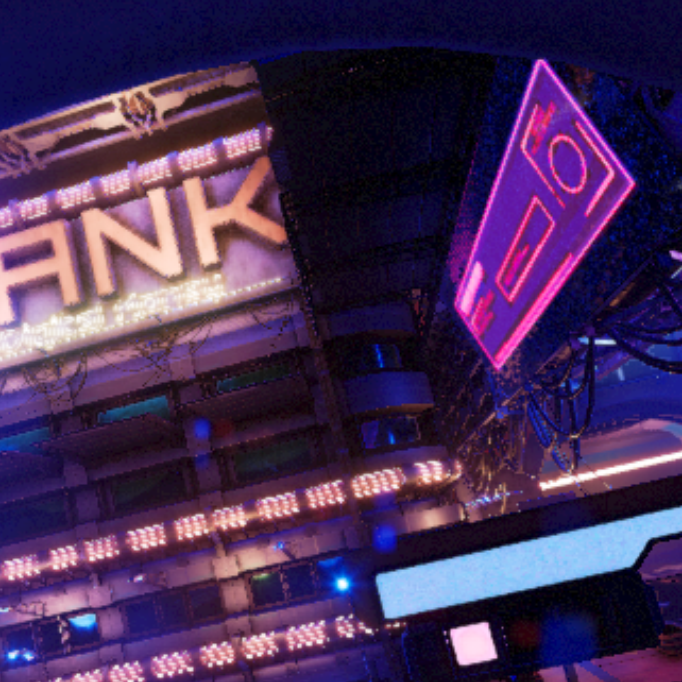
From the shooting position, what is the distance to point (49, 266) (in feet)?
83.9

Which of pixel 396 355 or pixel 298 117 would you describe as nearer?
pixel 298 117

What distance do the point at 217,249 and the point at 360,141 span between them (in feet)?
35.0

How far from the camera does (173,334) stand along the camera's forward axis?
1028 inches

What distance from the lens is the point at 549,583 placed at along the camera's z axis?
7.15 m

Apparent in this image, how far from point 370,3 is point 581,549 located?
554 centimetres

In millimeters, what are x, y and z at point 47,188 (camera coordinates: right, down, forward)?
(-13578, -6762, 32166)

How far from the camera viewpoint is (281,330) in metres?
25.5

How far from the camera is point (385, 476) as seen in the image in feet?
78.4

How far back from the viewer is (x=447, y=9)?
20.5ft

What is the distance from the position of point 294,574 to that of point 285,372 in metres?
7.75

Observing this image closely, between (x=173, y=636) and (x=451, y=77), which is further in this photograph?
(x=173, y=636)

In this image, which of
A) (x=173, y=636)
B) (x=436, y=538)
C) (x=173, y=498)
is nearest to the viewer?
(x=436, y=538)

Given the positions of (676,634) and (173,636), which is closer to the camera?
(173,636)

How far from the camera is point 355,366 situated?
1047 inches

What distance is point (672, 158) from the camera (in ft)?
33.9

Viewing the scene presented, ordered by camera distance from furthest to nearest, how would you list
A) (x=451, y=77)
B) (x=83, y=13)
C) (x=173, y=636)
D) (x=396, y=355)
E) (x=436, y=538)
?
(x=396, y=355) > (x=173, y=636) > (x=451, y=77) > (x=436, y=538) > (x=83, y=13)

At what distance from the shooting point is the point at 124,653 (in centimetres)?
2312

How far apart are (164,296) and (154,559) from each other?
391 inches

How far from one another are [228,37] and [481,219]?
39.5ft

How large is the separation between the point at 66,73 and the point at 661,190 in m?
8.29

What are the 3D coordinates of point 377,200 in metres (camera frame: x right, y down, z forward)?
(0.81, -3.29, 18.17)

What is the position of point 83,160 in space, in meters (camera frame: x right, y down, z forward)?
(-11.54, -7.73, 31.50)
